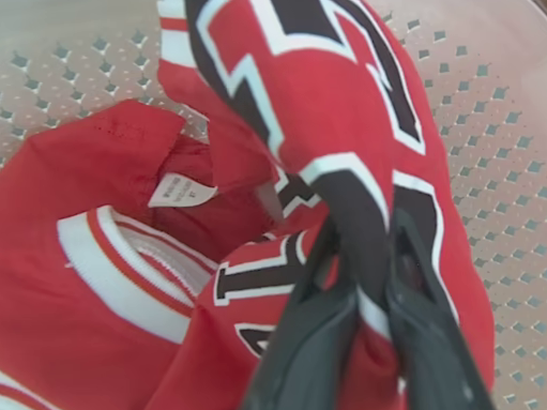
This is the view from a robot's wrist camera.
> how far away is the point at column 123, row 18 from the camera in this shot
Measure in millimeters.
187 millimeters
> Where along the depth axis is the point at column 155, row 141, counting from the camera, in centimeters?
23 centimeters
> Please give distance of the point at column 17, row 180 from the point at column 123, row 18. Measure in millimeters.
74 millimeters
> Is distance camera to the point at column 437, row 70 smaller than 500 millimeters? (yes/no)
Yes
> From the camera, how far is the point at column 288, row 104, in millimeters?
86 millimeters
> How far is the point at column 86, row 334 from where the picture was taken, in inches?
7 inches
